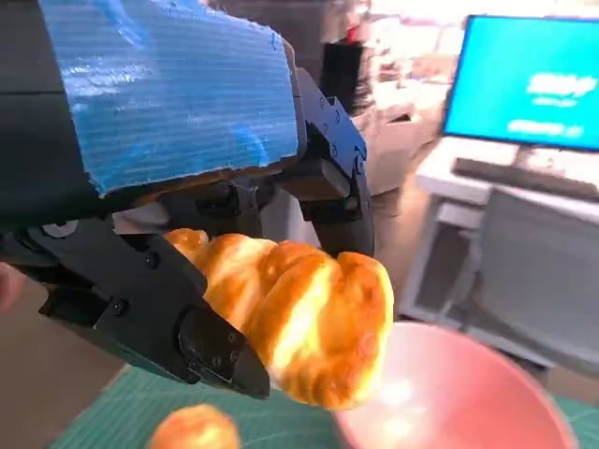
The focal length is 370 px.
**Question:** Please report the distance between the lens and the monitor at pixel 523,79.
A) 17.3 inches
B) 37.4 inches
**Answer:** B)

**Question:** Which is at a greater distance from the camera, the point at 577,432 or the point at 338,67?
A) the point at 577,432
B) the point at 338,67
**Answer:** B)

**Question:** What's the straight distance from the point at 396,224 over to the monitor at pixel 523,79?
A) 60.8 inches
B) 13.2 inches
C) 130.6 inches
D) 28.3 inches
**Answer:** A)

